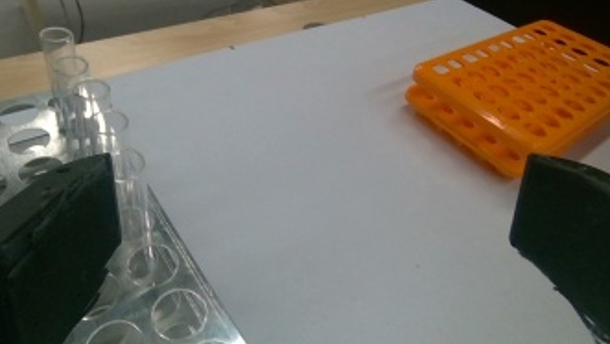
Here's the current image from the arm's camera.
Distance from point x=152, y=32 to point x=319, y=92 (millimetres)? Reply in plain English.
~221 mm
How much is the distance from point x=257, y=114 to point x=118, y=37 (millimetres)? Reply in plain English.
I get 213 mm.
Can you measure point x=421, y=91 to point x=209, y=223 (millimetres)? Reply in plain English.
~231 mm
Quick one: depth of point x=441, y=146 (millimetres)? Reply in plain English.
Point x=441, y=146 sits about 360 mm away.
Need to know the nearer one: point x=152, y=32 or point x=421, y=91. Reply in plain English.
Point x=421, y=91 is nearer the lens.
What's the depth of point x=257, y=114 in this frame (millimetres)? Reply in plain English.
Roughly 345 mm.
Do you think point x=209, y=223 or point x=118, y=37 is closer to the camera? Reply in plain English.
Pretty sure it's point x=209, y=223.
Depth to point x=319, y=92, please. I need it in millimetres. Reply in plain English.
Roughly 385 mm from the viewpoint.
